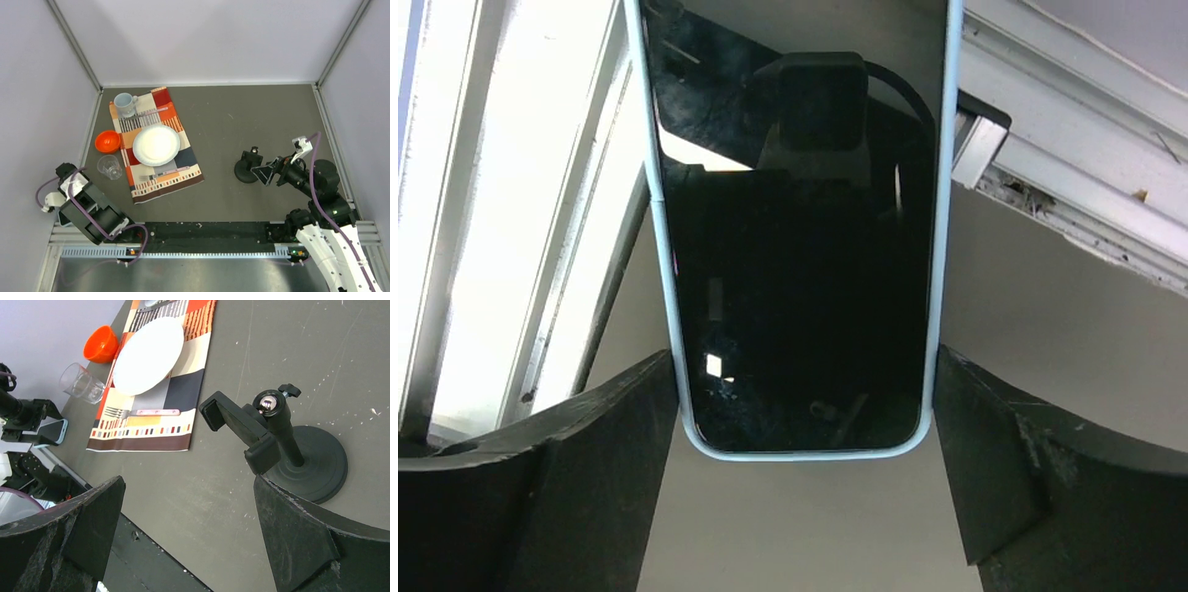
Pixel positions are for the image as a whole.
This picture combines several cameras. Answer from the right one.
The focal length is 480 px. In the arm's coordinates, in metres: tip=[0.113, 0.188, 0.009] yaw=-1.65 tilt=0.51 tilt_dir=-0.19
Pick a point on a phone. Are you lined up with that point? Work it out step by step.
Phone: pixel (799, 247)
Spot straight below the gripper: (802, 359)
Error right in the image ~ -0.001 m
Error up in the image ~ 0.039 m
Image right, in the arm's axes = (cos(yaw), sin(yaw)) = (cos(-1.65), sin(-1.65)) = (-0.079, -0.997)
Image up, in the arm's axes = (-sin(yaw), cos(yaw)) = (0.997, -0.079)
Move = error right * image right + error up * image up = -0.001 * (-0.079, -0.997) + 0.039 * (0.997, -0.079) = (0.039, -0.002) m
New position = tip + move = (0.113, 0.188) + (0.039, -0.002) = (0.152, 0.186) m
Length of the move = sqrt(0.039**2 + (-0.002)**2) = 0.039 m
Lined up (within 0.02 m)? 0.039 >= 0.02, so no
